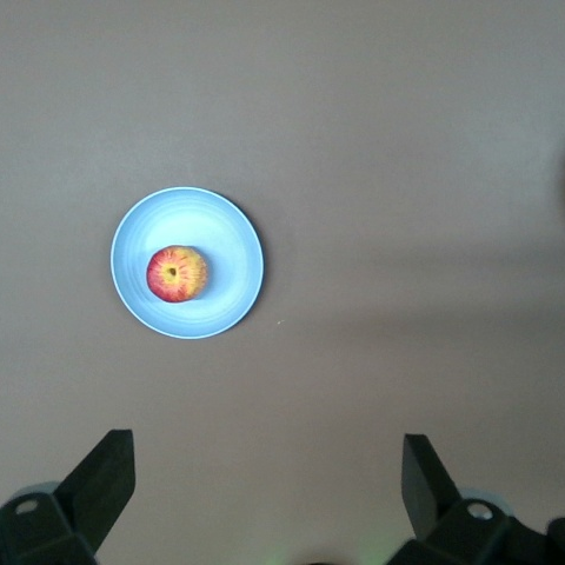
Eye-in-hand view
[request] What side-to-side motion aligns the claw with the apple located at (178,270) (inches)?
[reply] left: 5.4 inches
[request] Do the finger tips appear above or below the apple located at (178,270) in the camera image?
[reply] below
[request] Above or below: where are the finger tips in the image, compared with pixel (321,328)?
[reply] below
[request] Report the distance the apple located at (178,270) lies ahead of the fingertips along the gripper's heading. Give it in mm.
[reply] around 398 millimetres
